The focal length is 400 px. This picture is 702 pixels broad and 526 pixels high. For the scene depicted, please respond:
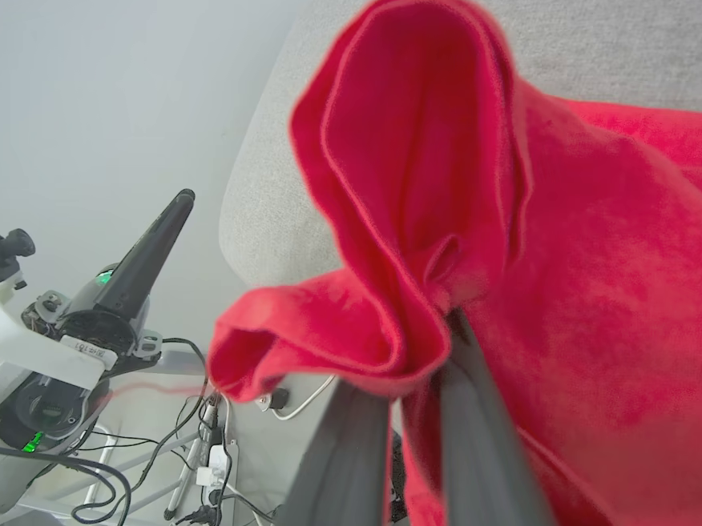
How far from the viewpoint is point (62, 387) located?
27.2cm

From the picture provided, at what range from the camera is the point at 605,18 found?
18.2 centimetres

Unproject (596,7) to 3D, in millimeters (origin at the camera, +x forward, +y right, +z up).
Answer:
(187, 129, 137)

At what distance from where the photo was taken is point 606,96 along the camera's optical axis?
0.171 metres

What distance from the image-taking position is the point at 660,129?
14.1 cm

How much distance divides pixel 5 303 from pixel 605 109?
34.2 cm

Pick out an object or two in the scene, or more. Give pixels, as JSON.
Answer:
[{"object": "red cloth", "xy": [662, 259]}]

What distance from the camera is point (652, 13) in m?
0.164

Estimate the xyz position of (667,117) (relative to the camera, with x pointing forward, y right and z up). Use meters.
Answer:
(0.140, 0.129, 0.060)

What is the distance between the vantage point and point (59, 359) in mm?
244

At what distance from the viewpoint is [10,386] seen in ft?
0.884

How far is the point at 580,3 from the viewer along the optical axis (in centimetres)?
19.5
